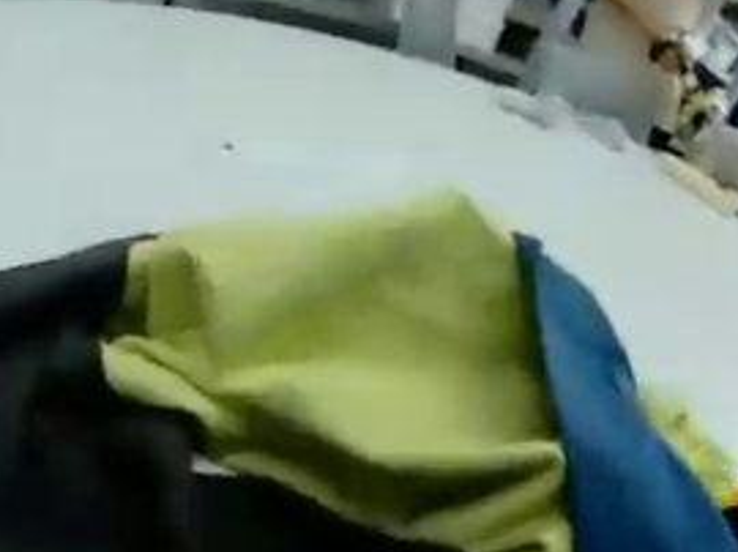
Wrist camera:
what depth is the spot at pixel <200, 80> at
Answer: ~50.9 centimeters
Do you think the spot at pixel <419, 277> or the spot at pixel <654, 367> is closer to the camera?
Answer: The spot at pixel <419, 277>
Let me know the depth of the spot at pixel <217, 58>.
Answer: ~59.7 centimeters
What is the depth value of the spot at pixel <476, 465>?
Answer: ~14.3 centimeters
